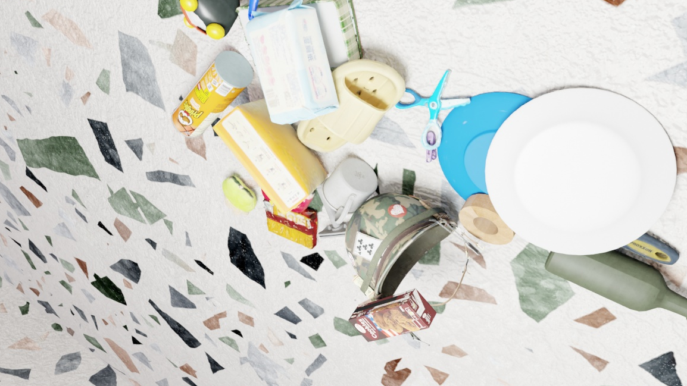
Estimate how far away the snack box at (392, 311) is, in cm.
84.3
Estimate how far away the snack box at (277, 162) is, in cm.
98.6
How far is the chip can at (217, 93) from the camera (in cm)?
105.9
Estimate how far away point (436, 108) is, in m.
0.84
